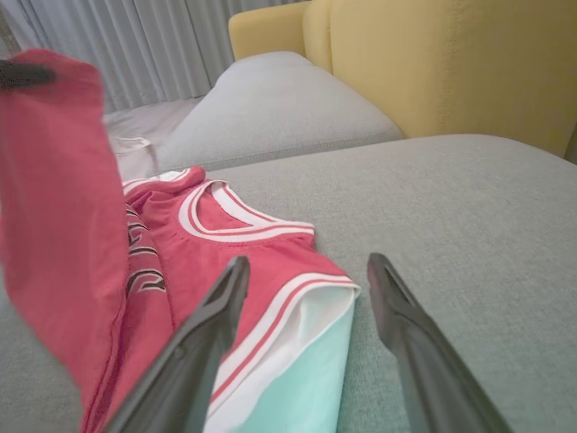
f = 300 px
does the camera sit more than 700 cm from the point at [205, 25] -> No
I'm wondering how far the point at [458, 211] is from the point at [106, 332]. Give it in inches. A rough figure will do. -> ~11 in
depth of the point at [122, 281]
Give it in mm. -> ~189 mm
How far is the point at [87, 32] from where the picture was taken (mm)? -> ~3131 mm
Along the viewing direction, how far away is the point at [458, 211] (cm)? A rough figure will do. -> ~25 cm
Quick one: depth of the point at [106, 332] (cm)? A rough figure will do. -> ~17 cm
